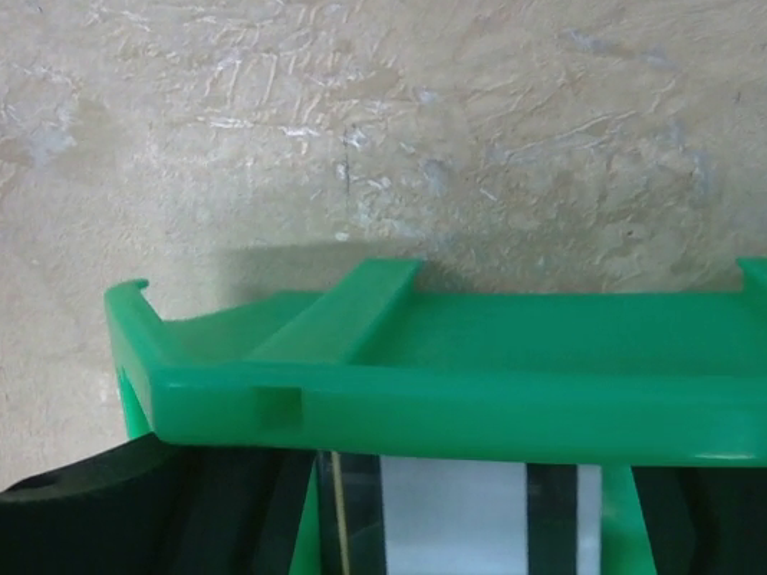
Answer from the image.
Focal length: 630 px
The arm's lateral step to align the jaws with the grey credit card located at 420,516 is 13 millimetres to the left.
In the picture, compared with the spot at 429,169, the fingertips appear lower.
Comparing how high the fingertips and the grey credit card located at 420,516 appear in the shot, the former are higher.
